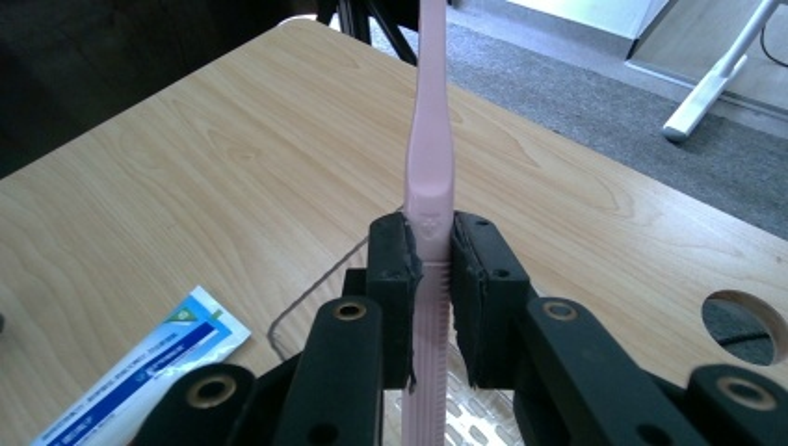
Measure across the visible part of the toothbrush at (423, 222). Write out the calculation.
Real size ~ 1.1 cm
Edges: (407, 222), (452, 223)
Apparent size = sqrt((452 - 407)**2 + (223 - 222)**2) = 45 px
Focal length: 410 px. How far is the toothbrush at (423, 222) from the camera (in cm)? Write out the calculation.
Depth = focal length * real size / apparent size = 410 * 1.1 / 45 = 10.0 cm
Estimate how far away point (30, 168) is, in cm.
39.0
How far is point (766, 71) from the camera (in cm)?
128.3
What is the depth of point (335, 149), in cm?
37.4
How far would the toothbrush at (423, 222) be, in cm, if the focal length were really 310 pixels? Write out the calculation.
Depth = focal length * real size / apparent size = 310 * 1.1 / 45 = 7.6 cm
